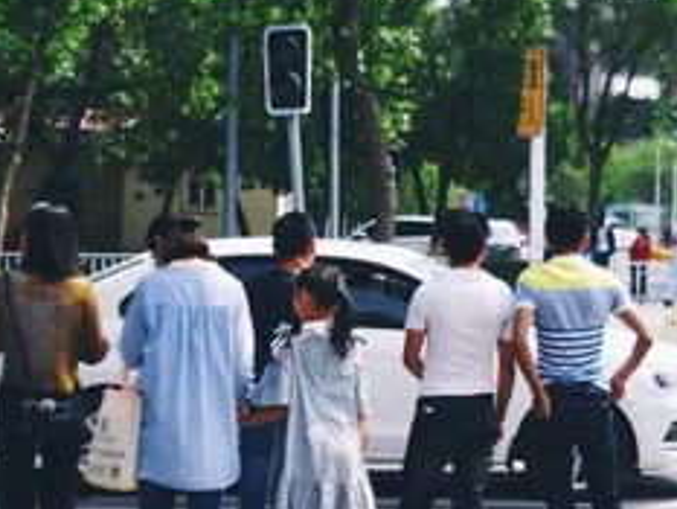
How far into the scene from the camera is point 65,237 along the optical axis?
9324 millimetres

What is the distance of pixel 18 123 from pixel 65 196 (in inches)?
893

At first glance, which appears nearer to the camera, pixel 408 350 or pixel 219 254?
pixel 408 350

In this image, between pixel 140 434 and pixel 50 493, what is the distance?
1.99 ft

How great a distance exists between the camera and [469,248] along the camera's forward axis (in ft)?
31.3

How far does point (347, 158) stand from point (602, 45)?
7934 mm

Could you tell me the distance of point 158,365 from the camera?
8932 millimetres

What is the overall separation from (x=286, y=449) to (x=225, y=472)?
26 cm

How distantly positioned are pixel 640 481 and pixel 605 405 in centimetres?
521

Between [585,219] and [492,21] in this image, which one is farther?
[492,21]

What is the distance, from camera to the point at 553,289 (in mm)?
9640

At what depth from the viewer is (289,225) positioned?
31.4 feet

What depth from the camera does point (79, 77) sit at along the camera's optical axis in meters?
48.7

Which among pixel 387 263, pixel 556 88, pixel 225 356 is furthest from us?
pixel 556 88

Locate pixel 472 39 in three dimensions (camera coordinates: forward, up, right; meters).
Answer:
(53.21, 5.00, 3.11)

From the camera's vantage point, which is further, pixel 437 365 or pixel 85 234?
pixel 85 234

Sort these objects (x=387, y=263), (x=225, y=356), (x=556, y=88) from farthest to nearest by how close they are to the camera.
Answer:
(x=556, y=88), (x=387, y=263), (x=225, y=356)

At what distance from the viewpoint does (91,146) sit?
58777mm

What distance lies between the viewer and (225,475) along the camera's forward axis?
8.89 metres

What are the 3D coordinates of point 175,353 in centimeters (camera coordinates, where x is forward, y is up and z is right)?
(892, -38, -63)

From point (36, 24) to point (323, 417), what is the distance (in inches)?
1067

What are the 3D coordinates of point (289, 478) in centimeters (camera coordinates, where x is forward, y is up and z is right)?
(889, -87, -19)

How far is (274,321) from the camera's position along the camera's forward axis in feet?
33.8
